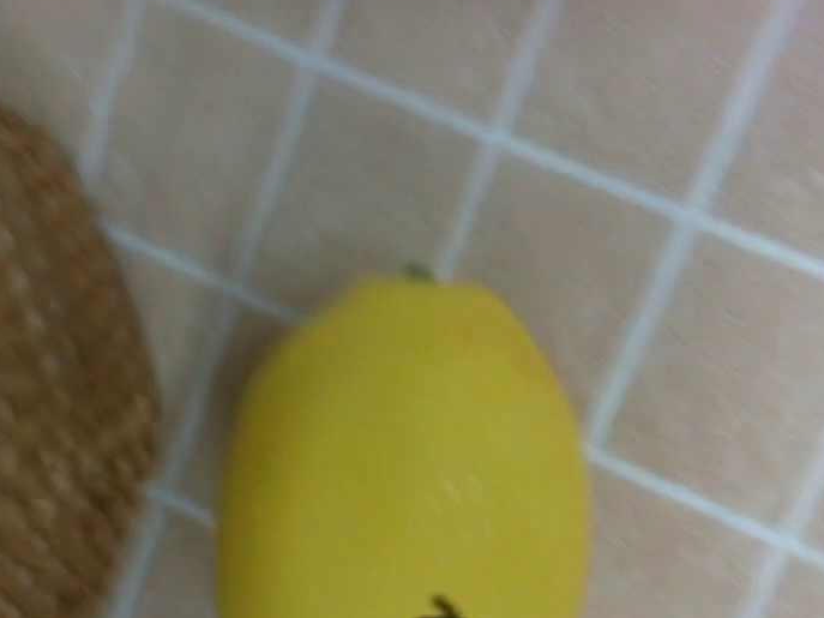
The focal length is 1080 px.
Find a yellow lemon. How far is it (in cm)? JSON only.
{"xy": [404, 510], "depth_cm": 16.6}
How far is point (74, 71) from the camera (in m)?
0.23
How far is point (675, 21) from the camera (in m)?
0.20
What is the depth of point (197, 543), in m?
0.23
